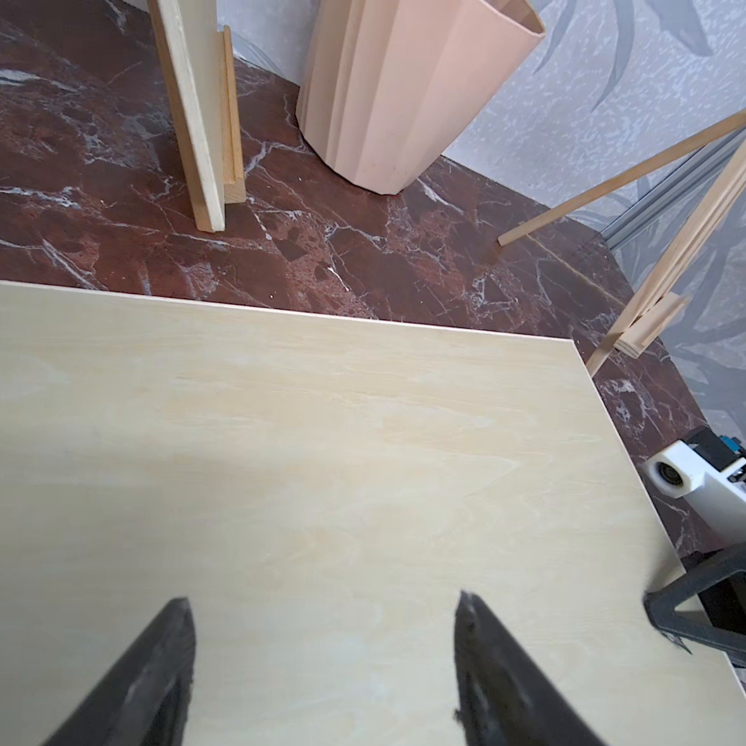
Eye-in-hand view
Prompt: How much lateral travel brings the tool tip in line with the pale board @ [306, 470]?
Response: left 1.0 cm

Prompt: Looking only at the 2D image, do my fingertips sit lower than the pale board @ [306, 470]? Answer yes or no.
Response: yes

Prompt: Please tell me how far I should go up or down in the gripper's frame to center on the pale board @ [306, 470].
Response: down 8.1 cm

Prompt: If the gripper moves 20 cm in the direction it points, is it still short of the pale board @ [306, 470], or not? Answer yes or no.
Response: no

